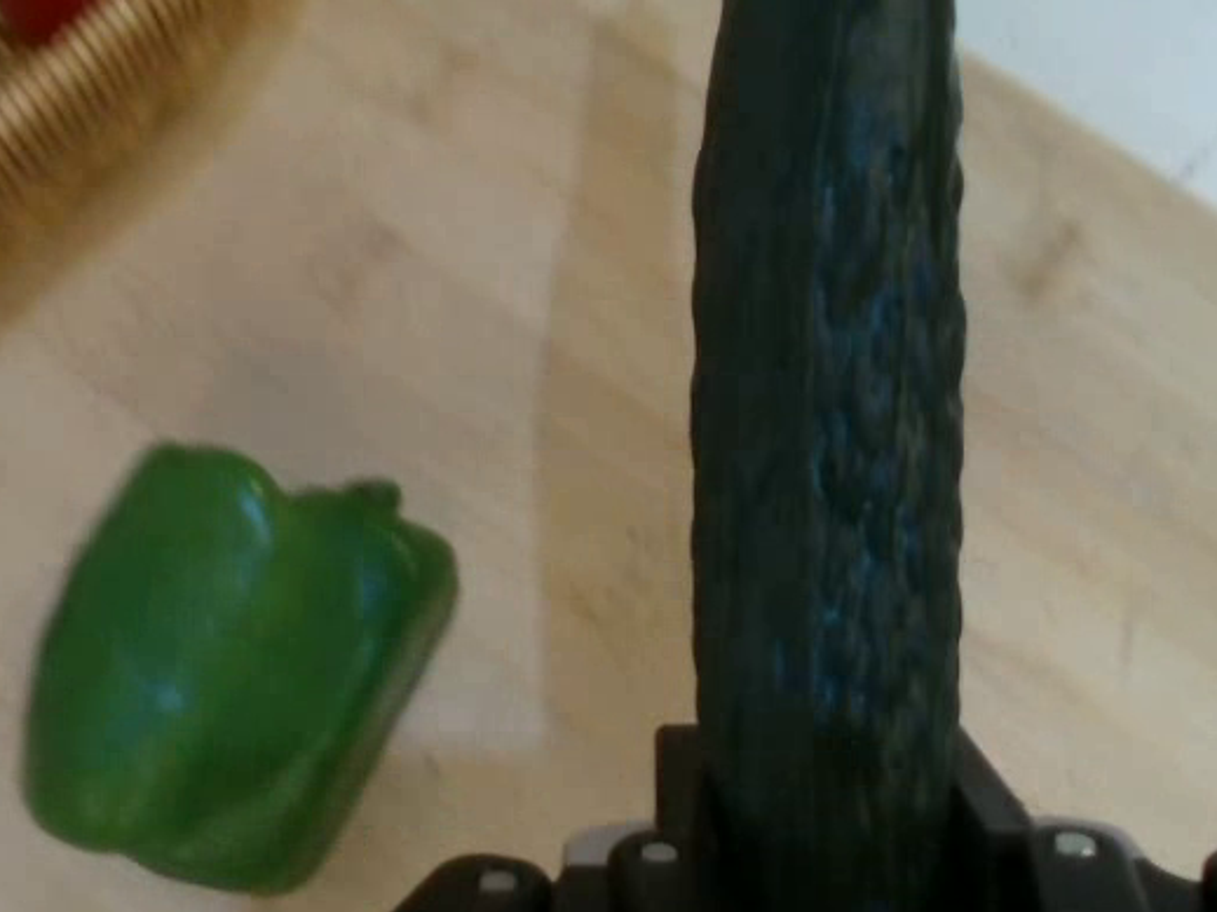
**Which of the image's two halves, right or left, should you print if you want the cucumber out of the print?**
left

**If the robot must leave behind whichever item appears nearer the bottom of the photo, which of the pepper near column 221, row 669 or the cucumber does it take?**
the cucumber

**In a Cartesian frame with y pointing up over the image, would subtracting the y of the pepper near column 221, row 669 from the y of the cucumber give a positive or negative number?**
positive

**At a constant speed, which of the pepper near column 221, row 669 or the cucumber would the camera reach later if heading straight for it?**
the pepper

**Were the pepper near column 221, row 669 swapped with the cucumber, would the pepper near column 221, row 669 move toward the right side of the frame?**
yes

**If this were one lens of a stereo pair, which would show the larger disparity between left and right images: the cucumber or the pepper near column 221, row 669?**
the cucumber

